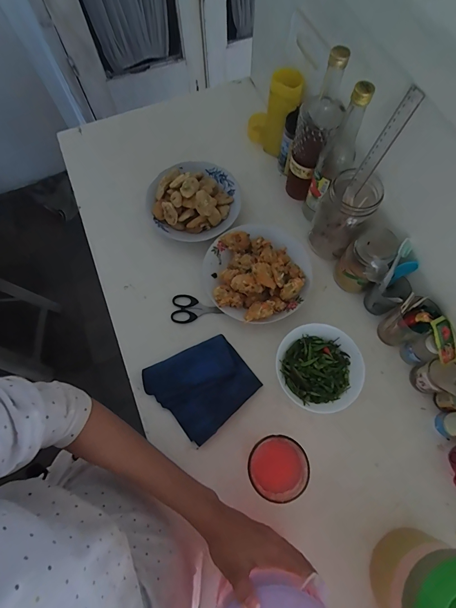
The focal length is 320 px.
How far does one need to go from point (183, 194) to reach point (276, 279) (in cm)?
25.0

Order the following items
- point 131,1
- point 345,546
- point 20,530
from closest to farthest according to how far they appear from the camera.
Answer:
point 20,530 < point 345,546 < point 131,1

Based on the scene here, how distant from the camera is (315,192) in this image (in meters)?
0.617

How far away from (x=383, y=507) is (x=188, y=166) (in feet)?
2.409

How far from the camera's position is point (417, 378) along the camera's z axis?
21.30 inches

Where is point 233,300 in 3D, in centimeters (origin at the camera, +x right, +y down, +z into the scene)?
(1.1, -0.6, 58.2)

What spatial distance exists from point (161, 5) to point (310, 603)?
5.925 ft

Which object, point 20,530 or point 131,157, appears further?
point 131,157

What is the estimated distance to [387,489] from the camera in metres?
0.527

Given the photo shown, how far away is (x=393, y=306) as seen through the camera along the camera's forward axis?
1.867 ft

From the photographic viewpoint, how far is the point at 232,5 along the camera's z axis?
1.379 meters

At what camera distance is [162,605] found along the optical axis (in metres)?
0.312

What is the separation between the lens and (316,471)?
1.761 ft

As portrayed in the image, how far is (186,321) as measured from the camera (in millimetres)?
612

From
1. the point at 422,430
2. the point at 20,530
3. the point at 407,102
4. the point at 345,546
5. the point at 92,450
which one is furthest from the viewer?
the point at 422,430

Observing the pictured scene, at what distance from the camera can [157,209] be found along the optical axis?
644 mm

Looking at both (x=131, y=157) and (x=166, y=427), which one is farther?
(x=131, y=157)

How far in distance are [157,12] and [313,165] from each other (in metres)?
1.237

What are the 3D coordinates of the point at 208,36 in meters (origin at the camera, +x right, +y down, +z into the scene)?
(-0.087, -1.179, 1.416)

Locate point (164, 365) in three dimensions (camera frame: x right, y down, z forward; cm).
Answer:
(-11.3, 11.0, 57.5)

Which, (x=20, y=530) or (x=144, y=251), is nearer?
(x=20, y=530)

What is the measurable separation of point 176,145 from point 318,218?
2.265 ft

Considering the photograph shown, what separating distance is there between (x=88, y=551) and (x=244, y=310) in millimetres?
416
